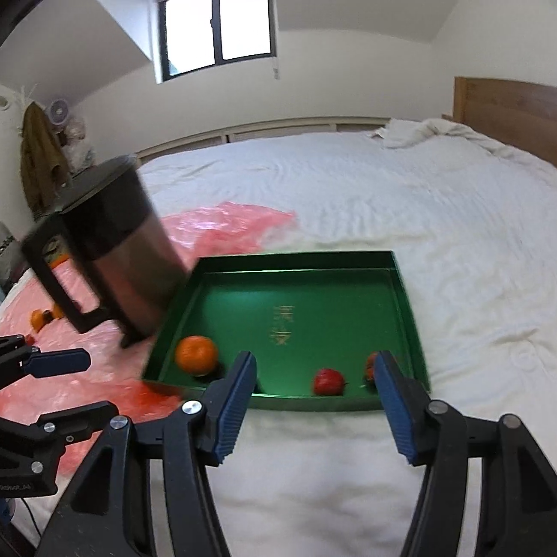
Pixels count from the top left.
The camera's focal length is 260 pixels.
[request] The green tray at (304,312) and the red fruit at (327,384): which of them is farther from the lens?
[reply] The green tray
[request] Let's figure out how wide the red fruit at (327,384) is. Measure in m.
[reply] 0.030 meters
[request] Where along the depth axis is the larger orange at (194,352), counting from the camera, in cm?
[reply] 24.8 centimeters
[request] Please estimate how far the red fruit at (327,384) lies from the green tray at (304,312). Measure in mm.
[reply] 120 millimeters
